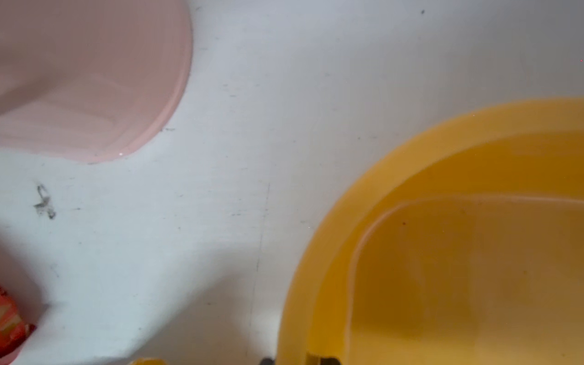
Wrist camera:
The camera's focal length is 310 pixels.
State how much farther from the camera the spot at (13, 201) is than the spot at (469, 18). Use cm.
2.4 cm
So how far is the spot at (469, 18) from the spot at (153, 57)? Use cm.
11.3 cm
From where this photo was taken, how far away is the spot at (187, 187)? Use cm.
12.9 cm
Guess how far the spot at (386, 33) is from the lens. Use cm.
12.0 cm
